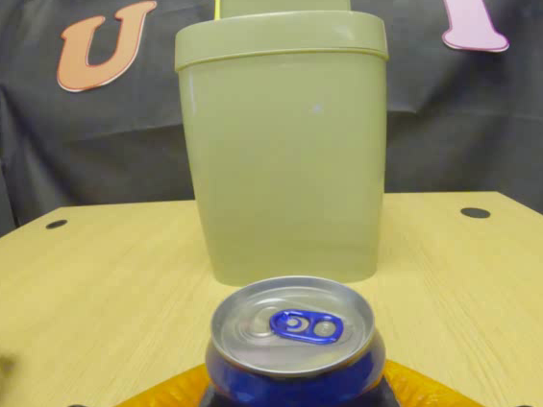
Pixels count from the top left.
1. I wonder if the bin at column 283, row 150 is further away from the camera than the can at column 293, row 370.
Yes.
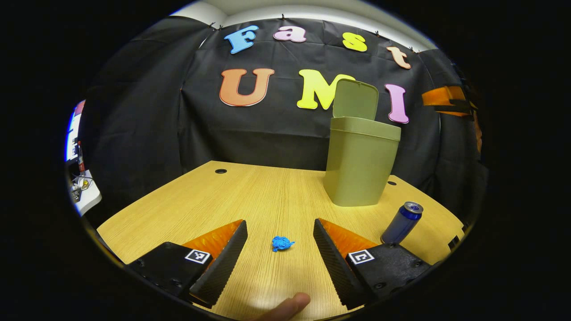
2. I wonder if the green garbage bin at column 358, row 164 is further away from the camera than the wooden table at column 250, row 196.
No.
